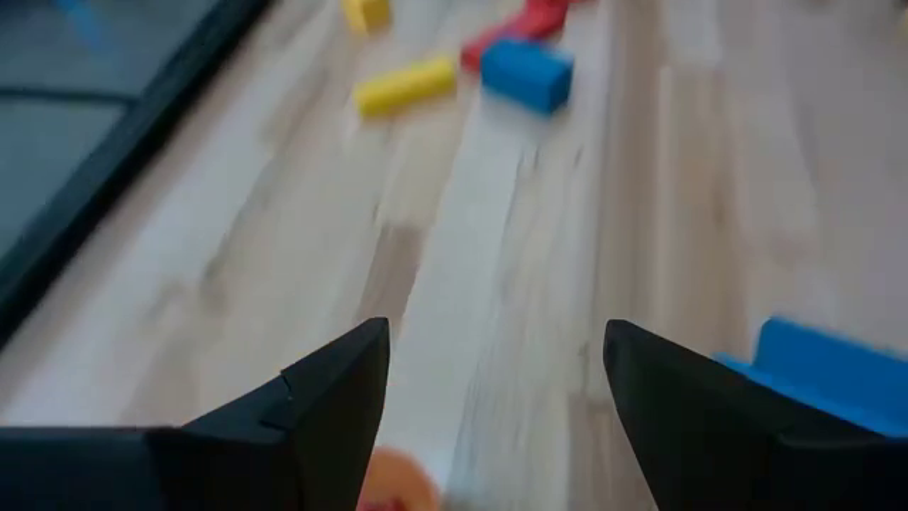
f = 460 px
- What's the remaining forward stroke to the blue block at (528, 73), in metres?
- About 0.237 m.
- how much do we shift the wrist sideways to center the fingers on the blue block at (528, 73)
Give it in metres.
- Right 0.037 m.
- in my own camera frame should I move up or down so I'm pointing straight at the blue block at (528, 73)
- Up.
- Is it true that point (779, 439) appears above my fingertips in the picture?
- No.
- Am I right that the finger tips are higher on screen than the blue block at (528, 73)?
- No.
